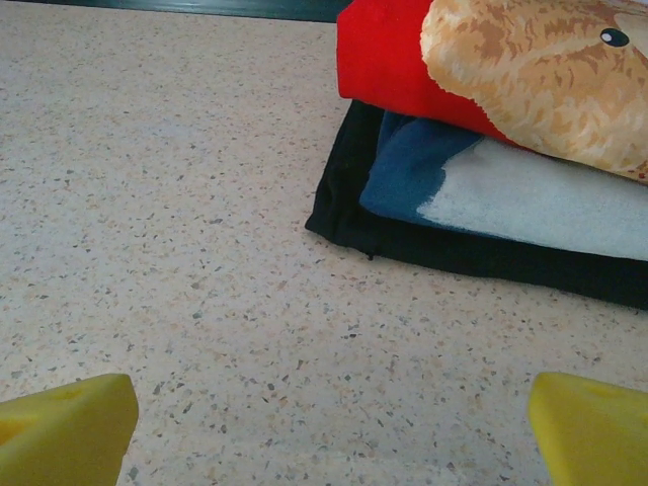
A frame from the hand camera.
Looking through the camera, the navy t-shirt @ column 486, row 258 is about 20.2 cm away.
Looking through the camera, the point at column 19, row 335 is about 18.0 cm away.
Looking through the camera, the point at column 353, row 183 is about 21.9 cm away.
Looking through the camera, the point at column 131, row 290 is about 19.7 cm away.
